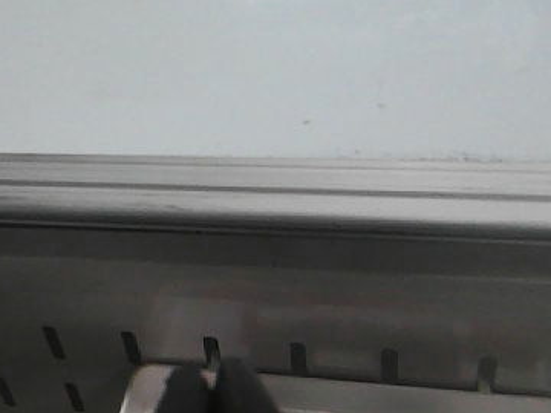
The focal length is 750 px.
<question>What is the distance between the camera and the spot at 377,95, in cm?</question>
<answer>23.6 centimeters</answer>
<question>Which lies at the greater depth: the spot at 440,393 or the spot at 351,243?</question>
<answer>the spot at 440,393</answer>
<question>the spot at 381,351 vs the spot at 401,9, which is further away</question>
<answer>the spot at 381,351</answer>
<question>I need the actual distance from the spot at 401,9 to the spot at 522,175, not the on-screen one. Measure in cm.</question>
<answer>6.3 centimeters</answer>
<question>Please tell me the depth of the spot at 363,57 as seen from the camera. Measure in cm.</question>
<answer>23.8 centimeters</answer>
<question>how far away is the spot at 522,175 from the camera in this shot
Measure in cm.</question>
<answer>22.6 centimeters</answer>
